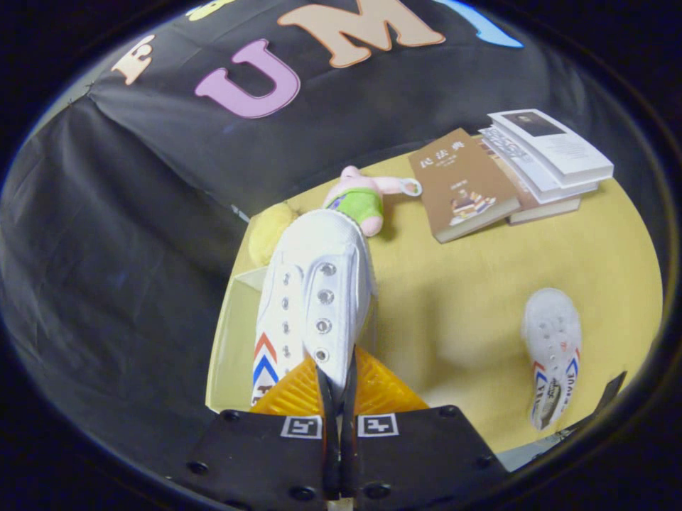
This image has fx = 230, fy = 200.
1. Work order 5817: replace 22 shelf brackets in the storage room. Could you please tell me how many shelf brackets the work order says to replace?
The work order says to replace 22 shelf brackets.
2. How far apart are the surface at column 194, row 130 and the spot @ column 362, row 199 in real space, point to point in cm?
approx. 69.1cm
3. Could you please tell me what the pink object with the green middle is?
A plush toy
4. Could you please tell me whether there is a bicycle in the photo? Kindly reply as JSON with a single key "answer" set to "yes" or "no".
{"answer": "no"}
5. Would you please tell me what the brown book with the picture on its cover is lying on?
The brown book is lying on the yellow tabletop.
